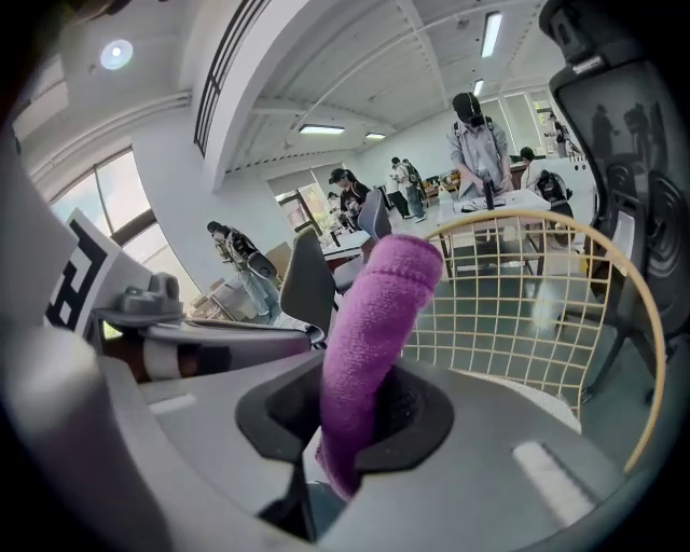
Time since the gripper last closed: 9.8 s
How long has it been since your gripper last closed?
It has been 9.8 s since your gripper last closed.
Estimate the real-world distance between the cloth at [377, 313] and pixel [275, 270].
7.6 ft
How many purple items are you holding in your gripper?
You are holding one purple item.
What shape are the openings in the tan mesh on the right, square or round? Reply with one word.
Square
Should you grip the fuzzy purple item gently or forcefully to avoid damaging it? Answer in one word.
Gently
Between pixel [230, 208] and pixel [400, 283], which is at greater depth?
pixel [230, 208]
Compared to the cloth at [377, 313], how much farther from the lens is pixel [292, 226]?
12.4 ft
